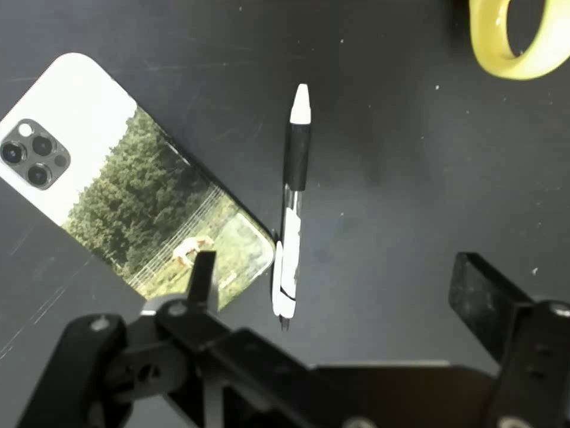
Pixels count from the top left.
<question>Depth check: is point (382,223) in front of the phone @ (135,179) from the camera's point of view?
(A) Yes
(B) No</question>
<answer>B</answer>
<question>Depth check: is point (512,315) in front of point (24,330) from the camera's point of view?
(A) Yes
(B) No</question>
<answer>A</answer>
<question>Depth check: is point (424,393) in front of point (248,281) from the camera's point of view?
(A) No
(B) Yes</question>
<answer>B</answer>
